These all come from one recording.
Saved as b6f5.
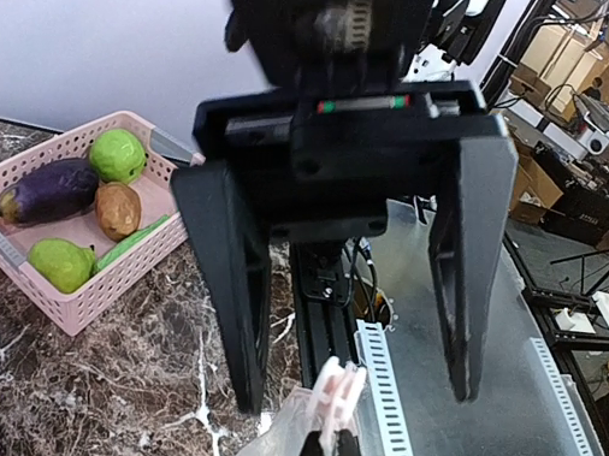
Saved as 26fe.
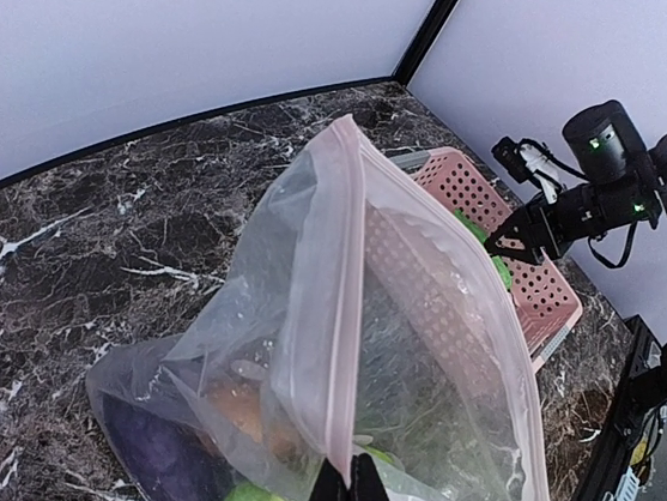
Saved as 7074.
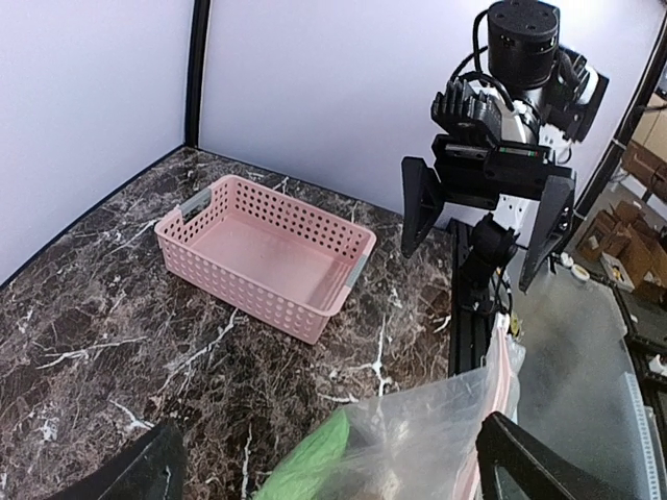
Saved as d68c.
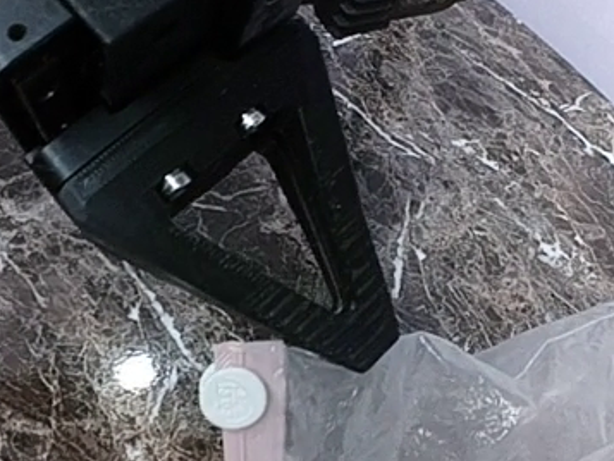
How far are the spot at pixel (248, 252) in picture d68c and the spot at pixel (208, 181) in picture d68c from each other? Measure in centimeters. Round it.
24 cm
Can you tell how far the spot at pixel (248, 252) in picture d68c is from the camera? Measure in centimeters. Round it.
36 cm
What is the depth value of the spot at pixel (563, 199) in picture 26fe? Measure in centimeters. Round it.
40 cm
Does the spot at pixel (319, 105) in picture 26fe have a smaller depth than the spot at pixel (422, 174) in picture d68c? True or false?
false
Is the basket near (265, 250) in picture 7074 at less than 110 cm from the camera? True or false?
true
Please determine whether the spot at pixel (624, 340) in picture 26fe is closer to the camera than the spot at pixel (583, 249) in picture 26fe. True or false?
true
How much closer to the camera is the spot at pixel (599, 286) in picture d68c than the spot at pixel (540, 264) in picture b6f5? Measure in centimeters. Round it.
226 cm
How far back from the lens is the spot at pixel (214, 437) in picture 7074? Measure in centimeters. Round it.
36 cm
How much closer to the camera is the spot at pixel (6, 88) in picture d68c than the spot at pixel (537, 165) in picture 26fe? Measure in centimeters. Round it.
33 cm
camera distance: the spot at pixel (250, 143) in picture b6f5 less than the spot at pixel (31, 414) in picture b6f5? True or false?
true
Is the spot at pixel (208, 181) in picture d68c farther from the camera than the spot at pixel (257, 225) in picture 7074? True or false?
false
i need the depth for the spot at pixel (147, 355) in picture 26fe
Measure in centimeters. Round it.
33 cm
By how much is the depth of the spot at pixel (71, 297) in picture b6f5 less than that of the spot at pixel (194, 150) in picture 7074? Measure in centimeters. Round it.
52 cm
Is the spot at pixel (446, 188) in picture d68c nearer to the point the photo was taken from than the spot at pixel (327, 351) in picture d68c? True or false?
false
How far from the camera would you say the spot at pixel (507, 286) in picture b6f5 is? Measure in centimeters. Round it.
76 cm
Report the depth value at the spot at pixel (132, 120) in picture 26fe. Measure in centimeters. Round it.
48 cm
